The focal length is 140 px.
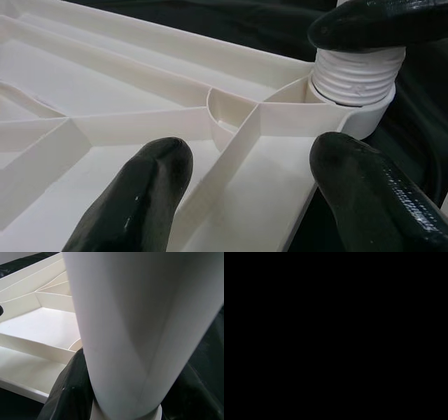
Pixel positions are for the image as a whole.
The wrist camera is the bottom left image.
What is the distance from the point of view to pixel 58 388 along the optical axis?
0.059 meters

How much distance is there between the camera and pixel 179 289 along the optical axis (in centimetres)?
3.9

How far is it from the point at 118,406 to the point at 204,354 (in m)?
0.186

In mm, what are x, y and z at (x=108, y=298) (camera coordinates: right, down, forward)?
(-1, -11, 44)

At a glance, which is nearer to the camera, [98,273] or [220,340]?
[98,273]

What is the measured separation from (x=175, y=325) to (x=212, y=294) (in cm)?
1.4

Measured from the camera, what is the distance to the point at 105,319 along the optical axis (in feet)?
0.157

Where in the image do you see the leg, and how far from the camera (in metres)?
[140, 322], 0.045 metres

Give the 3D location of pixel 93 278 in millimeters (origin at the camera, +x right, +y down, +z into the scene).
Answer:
(-6, -17, 43)

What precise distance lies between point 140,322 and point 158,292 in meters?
0.010

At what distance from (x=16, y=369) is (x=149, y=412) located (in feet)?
0.640

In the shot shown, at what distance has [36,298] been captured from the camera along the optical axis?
0.977 ft

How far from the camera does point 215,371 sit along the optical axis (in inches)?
6.84

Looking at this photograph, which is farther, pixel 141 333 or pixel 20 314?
pixel 20 314

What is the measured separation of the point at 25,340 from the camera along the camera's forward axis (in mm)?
199

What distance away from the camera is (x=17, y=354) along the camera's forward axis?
21.3 centimetres

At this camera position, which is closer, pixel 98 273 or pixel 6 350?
pixel 98 273

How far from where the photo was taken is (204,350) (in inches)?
7.89
